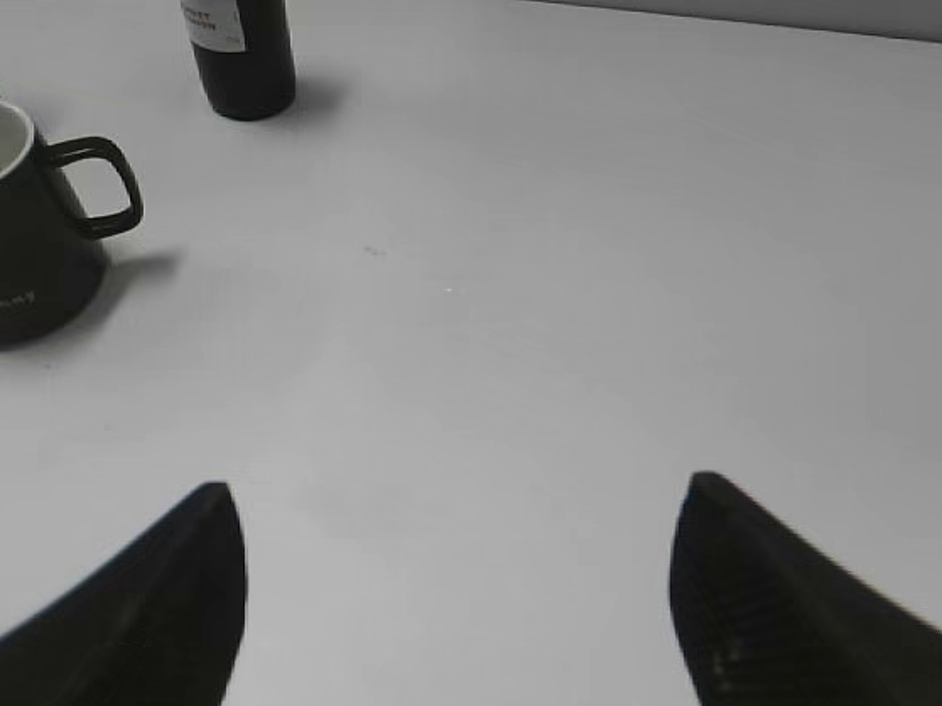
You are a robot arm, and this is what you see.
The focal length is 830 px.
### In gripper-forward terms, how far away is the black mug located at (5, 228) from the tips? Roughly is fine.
Roughly 10 in.

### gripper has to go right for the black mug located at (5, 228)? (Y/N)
N.

